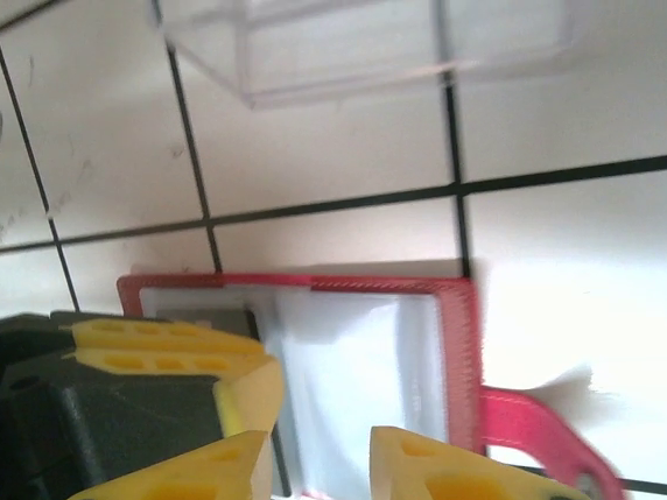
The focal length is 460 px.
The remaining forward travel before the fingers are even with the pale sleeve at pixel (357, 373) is 7.1 centimetres.
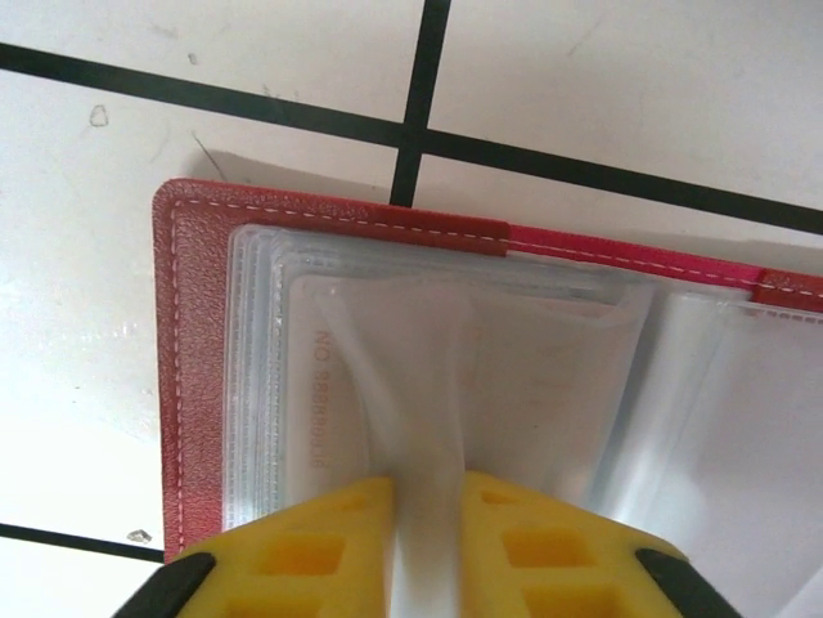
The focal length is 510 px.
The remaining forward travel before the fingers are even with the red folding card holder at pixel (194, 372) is 1.1 centimetres.
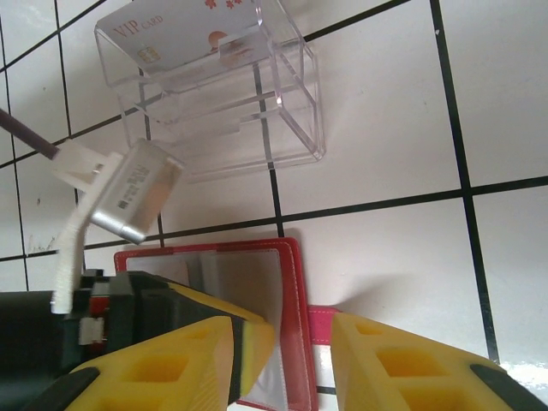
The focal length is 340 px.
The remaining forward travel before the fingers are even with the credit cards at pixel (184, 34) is 13.7 centimetres.
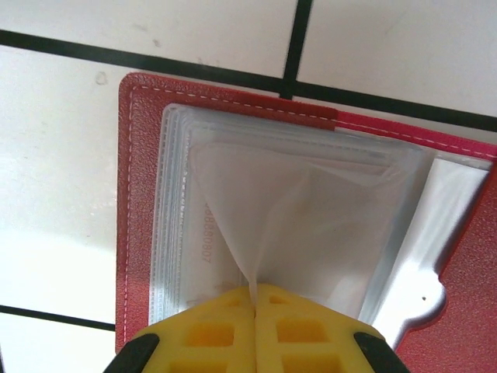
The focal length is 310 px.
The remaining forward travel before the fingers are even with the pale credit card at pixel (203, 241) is 0.7 centimetres.
